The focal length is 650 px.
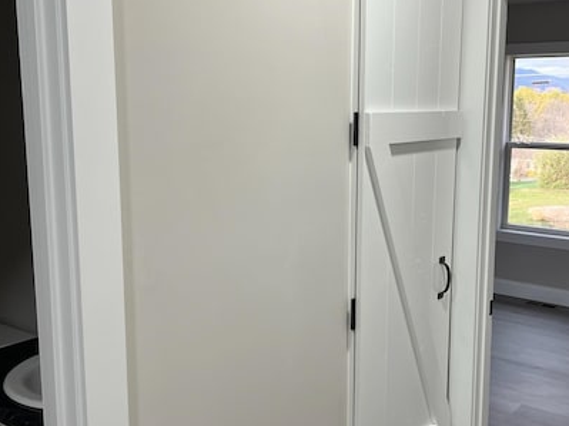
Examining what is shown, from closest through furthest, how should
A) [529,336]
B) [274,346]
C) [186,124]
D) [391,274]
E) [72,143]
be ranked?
[72,143]
[186,124]
[274,346]
[391,274]
[529,336]

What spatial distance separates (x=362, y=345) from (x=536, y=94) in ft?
14.5

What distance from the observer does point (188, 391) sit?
1441 millimetres

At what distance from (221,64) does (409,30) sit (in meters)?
0.77

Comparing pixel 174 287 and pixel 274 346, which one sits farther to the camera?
pixel 274 346

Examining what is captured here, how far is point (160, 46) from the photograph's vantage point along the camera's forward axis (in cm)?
129

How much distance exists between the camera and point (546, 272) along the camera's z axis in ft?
18.5

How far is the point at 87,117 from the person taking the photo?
1.16 meters

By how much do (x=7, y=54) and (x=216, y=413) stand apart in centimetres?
145

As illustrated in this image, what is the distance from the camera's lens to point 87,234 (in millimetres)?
1193

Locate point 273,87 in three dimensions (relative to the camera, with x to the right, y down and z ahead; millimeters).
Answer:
(-26, -301, 1563)

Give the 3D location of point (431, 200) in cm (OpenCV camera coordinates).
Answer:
(50, -4, 217)

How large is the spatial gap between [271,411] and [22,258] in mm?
1191

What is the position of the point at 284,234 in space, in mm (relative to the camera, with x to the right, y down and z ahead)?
(1, 54, 1649)

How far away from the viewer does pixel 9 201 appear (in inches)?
93.2

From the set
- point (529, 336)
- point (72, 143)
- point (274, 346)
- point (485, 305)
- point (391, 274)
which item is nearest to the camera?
point (72, 143)

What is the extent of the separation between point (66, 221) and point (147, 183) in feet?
0.59

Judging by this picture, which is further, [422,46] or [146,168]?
[422,46]

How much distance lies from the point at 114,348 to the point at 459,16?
5.32 ft

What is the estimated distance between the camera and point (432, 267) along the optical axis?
2226 millimetres

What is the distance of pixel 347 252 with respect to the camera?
1872mm

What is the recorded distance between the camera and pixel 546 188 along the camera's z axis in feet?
18.5

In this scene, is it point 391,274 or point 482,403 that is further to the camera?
point 482,403
